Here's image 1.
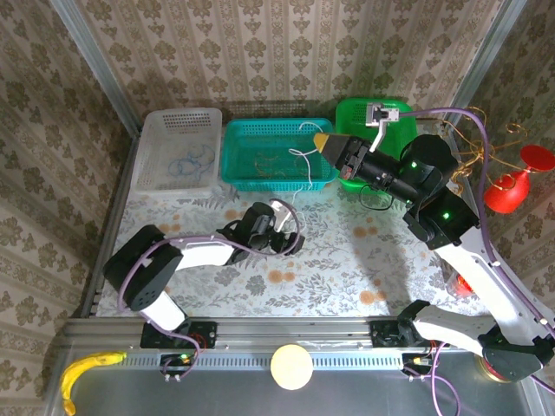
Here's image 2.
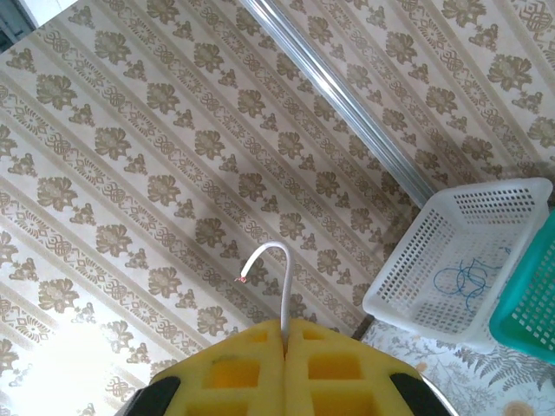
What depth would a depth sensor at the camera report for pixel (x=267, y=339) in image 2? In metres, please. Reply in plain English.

0.079 metres or so.

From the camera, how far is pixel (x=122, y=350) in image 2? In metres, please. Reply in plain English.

Close to 0.679 metres.

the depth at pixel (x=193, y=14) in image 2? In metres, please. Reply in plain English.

0.742 metres from the camera.

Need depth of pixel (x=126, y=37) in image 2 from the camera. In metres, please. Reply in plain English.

It's roughly 0.691 metres from the lens.

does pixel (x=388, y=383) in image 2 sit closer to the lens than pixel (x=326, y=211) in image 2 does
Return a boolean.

True

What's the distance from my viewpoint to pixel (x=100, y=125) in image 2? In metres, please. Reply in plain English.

Depth: 0.671 metres.

